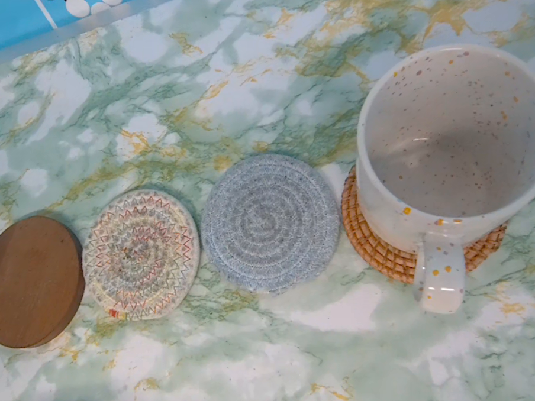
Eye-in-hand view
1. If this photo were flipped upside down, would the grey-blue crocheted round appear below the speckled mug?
no
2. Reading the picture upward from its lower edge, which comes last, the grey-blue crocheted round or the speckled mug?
the speckled mug
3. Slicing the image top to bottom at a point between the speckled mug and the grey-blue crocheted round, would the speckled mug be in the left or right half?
right
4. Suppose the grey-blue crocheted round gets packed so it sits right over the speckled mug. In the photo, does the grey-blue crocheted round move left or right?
right
